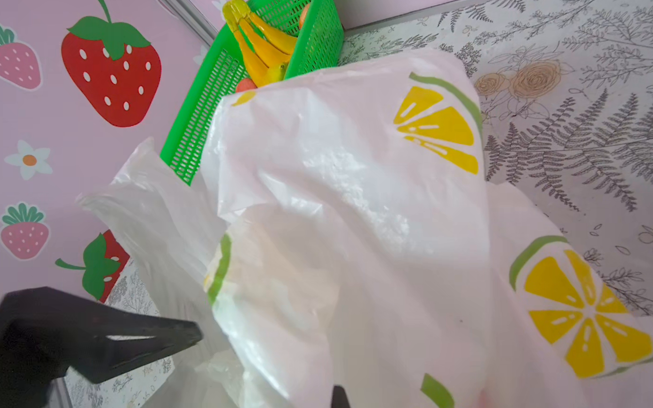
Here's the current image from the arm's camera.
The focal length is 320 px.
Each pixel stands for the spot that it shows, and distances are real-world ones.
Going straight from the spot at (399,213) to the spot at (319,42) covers 35.8 centimetres.
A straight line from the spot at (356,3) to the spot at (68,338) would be 53.3 centimetres long.
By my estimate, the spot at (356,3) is 51.2 centimetres from the camera.
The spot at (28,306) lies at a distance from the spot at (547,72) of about 40.0 centimetres.
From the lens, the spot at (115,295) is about 61.0 centimetres away.
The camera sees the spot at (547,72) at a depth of 29.2 centimetres.
